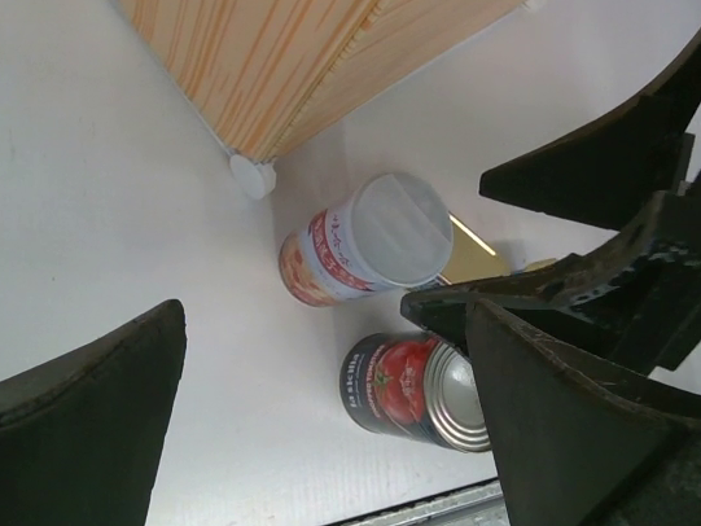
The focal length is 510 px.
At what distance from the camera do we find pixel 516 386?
0.11 metres

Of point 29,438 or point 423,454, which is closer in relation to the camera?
point 29,438

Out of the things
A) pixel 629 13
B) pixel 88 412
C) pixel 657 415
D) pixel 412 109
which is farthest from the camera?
pixel 629 13

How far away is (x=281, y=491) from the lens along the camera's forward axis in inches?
13.37

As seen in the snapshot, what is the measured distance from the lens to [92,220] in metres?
0.32

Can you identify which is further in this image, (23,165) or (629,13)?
(629,13)

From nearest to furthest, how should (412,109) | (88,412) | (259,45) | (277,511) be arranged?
(88,412)
(259,45)
(277,511)
(412,109)

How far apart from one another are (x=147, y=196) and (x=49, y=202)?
59 millimetres

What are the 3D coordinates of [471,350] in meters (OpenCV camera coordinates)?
(0.034, 0.025, 0.147)

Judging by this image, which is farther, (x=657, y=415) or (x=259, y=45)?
(x=259, y=45)

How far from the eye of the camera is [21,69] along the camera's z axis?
31.2 centimetres

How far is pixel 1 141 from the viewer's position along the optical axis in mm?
300

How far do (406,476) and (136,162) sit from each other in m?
0.30

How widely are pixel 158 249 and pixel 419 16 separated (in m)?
0.21

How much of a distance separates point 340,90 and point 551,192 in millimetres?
130

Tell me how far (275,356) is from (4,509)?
0.29 metres

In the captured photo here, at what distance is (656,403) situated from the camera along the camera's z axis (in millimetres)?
75

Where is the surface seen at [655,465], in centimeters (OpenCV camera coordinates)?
(3.8, 2.6, 6.5)

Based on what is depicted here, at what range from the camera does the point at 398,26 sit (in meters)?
0.25

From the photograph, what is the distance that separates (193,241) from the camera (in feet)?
1.12

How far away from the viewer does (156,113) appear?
0.35m

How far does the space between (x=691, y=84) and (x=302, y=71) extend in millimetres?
166

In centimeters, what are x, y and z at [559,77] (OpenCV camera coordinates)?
(22.6, -20.2, 54.8)
